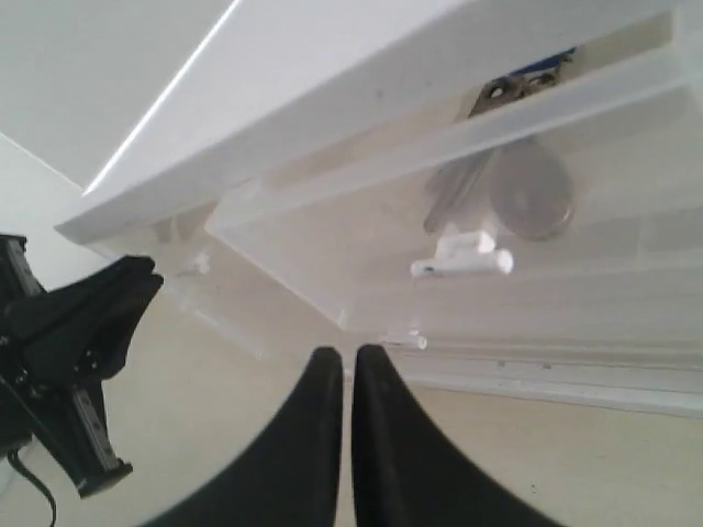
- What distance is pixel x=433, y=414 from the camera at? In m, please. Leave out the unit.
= 0.350
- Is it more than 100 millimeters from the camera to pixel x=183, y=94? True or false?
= True.
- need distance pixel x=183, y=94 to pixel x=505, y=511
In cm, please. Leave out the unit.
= 30.3
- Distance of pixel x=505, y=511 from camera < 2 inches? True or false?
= False.
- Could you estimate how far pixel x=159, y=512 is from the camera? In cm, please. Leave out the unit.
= 49.9
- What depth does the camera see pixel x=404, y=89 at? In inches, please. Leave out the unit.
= 5.1
